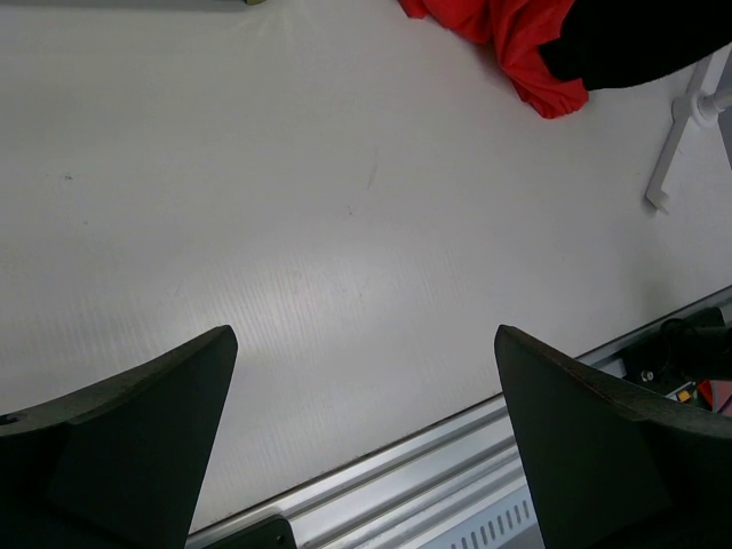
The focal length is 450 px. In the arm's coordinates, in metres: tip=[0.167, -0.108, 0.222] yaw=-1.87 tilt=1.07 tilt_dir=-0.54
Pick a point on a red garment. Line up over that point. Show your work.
Red garment: at (519, 25)
Spot straight below the gripper: (255, 339)
Gap right in the image ≈ 0.234 m
Gap up in the image ≈ 0.304 m
Image right, in the arm's axes = (cos(yaw), sin(yaw)) = (cos(-1.87), sin(-1.87)) = (-0.295, -0.956)
Image up, in the arm's axes = (-sin(yaw), cos(yaw)) = (0.956, -0.295)
Move = gap right × image right + gap up × image up = 0.234 × (-0.295, -0.956) + 0.304 × (0.956, -0.295) = (0.222, -0.313) m
Goal = tip + move = (0.167, -0.108) + (0.222, -0.313) = (0.389, -0.421) m
Distance to move = √(0.222² + (-0.313)²) = 0.384 m
Already lined up (within 0.02 m)? 0.384 ≥ 0.02, so no
